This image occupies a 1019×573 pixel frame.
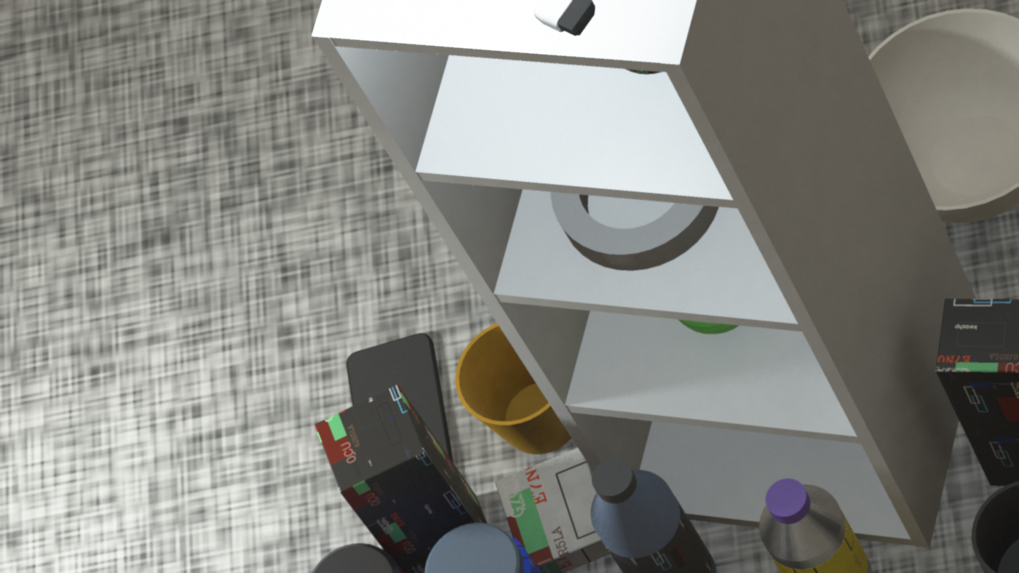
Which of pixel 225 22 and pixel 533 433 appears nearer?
pixel 533 433

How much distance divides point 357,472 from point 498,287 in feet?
0.769

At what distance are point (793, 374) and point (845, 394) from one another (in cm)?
10.5

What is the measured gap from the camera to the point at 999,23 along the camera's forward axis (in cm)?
349.3

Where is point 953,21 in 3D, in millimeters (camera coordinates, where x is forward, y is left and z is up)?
(3505, -338, 202)

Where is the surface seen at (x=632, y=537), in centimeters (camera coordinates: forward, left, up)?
(330.6, -8.9, -18.0)

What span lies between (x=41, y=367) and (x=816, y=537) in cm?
72.4

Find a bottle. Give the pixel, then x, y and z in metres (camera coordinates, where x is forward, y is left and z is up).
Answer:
(645, 523), at (3.301, -0.097, -0.170)

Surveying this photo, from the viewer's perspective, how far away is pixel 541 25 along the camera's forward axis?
2.822 m

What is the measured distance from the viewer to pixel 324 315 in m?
3.629

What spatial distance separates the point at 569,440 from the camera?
3.512 m

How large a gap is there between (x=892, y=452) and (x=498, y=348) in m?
0.370

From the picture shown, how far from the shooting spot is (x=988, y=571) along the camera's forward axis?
3268 millimetres

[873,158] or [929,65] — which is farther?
[929,65]

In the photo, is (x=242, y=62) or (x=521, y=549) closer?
(x=521, y=549)

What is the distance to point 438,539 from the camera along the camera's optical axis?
11.221 ft

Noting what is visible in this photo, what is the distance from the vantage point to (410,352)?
3.580 meters

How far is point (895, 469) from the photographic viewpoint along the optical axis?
10.764 feet
